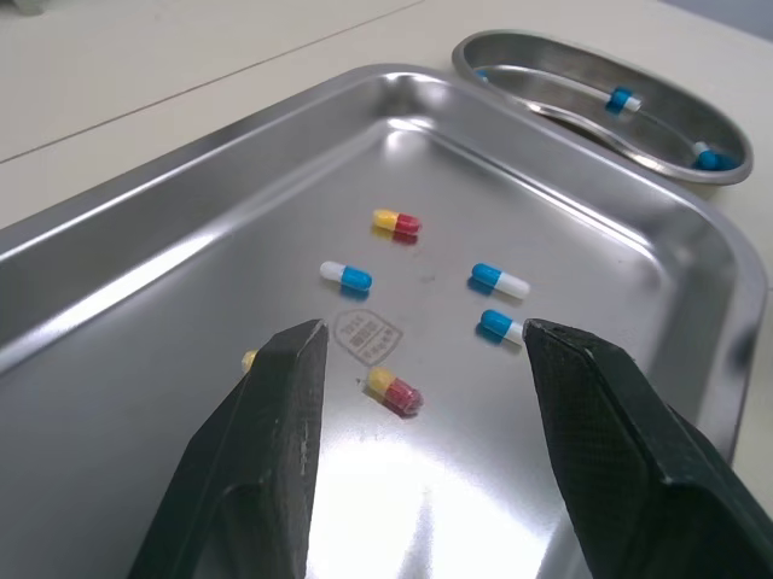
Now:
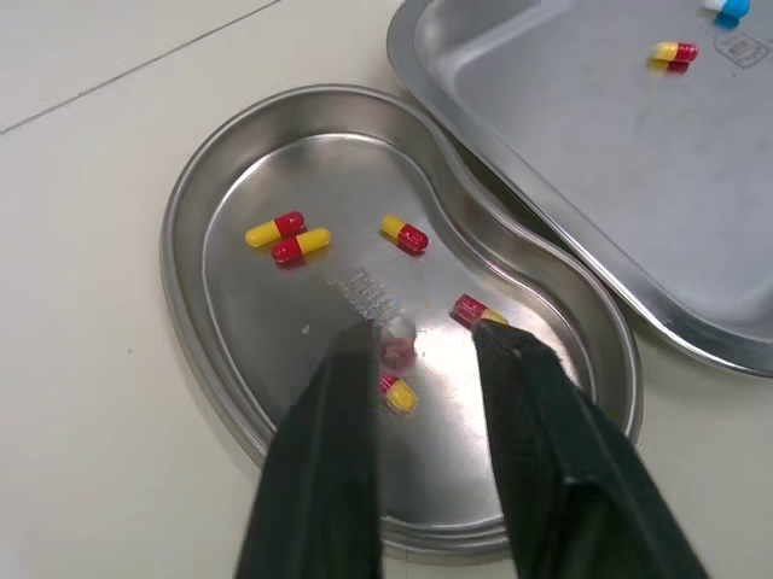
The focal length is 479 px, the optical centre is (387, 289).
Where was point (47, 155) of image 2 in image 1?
out of view
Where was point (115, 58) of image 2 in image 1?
out of view
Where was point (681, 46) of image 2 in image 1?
hidden
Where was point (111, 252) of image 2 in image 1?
out of view
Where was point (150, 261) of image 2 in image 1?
out of view
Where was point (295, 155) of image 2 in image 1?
out of view
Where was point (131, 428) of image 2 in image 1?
out of view
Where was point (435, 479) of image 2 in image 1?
out of view
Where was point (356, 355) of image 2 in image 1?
on the gripper
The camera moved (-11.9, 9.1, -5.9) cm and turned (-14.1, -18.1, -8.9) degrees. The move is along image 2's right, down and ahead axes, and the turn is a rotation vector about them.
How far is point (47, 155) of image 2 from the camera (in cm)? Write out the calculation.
Same point in image 1: out of view, so can't triangulate
Estimated depth ≈ 20.5 cm
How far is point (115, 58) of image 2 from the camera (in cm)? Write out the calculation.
Same point in image 1: out of view, so can't triangulate
Estimated depth ≈ 23.2 cm
